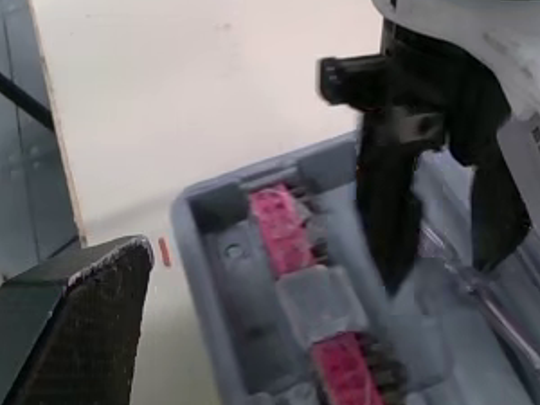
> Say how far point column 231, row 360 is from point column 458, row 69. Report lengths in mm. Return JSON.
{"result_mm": 137}
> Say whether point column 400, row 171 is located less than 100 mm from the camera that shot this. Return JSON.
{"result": false}
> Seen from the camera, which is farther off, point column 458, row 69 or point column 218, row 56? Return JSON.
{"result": "point column 218, row 56"}
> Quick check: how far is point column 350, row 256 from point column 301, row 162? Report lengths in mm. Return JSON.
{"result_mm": 49}
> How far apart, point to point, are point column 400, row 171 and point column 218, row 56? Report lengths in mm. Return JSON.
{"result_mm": 195}
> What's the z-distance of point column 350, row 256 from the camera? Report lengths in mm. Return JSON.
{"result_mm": 289}
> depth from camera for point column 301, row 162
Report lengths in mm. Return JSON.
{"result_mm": 310}
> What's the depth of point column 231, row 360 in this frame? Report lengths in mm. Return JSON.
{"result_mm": 265}
